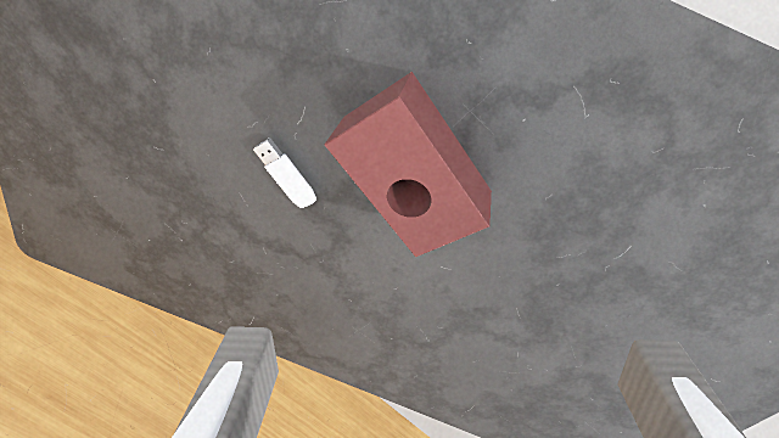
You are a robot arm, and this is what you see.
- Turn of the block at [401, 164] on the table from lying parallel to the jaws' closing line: 54 deg
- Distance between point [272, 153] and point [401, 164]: 87mm
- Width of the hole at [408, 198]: 23mm
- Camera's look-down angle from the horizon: 52 deg
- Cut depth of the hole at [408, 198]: 30mm
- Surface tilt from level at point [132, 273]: 0 deg
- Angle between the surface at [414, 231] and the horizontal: 0 deg
